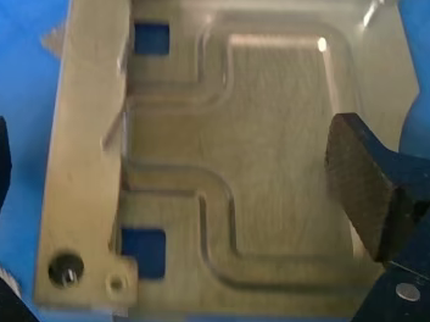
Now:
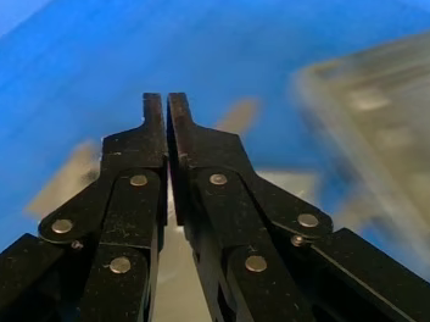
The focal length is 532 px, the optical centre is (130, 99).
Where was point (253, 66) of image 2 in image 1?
out of view
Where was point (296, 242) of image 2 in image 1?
on the gripper
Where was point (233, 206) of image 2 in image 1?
on the gripper
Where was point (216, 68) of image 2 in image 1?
out of view
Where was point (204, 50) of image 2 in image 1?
out of view
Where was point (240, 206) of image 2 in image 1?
on the gripper
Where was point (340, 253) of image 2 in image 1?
on the gripper
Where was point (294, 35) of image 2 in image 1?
out of view
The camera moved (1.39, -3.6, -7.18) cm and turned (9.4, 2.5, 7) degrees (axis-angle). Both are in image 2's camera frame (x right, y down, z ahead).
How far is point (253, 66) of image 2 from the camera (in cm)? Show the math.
Match in image 1: out of view, so can't triangulate
Depth by eye ≈ 31.0 cm
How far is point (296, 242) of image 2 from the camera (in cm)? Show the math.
Match in image 1: it moves with the camera, so can't triangulate
Depth by eye ≈ 10.2 cm
